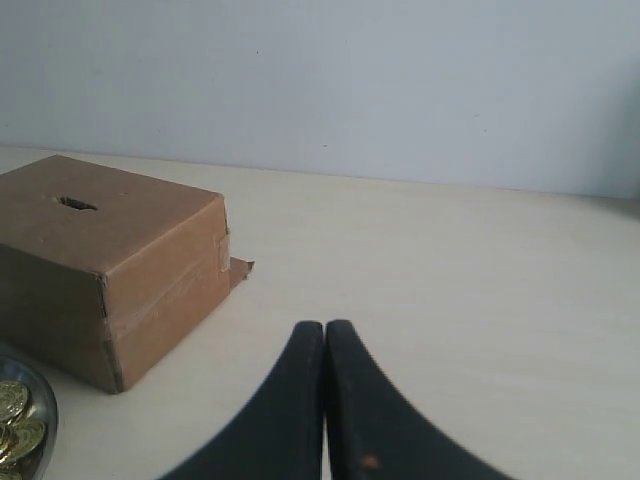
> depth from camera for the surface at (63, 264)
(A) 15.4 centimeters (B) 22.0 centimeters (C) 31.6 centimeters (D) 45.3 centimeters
C
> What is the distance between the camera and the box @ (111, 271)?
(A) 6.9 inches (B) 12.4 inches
B
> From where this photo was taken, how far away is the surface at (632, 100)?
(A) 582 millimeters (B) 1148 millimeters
A
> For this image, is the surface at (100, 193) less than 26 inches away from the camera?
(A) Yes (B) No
A
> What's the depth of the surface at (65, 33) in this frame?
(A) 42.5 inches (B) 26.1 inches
B
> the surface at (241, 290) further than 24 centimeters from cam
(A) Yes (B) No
A
